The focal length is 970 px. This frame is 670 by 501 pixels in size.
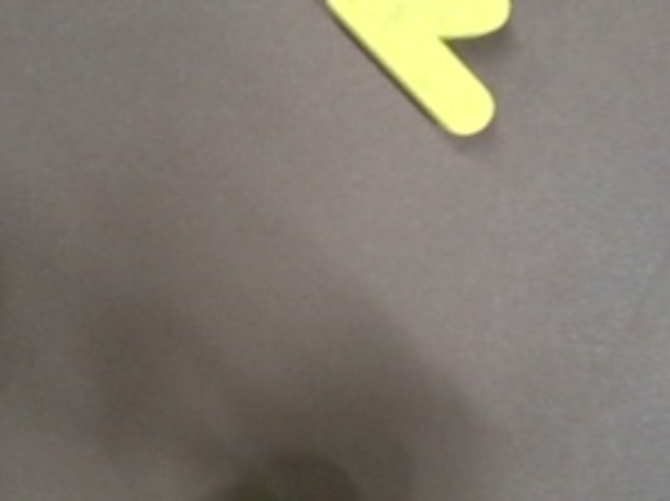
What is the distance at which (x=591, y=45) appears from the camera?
0.510ft

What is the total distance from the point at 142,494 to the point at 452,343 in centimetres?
6.0

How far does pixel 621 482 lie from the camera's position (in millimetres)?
166

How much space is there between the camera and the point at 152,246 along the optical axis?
0.161 m

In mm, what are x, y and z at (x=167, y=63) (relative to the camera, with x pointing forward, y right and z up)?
(156, -27, 30)

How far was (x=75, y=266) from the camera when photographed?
161mm

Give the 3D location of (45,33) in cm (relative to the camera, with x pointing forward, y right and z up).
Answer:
(15.6, -4.7, 3.5)

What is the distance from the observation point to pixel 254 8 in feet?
0.509

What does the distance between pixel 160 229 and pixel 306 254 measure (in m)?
0.025

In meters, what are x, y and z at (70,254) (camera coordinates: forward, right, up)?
(0.161, -0.045, -0.001)

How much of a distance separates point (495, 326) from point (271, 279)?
3.8 centimetres

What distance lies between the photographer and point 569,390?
0.537ft

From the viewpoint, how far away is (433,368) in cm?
16.3

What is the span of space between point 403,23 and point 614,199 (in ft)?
0.149

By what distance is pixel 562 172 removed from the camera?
15.8 centimetres

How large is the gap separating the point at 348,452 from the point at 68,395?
0.049 metres

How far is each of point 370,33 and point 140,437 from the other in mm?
78

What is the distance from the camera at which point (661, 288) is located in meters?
0.161
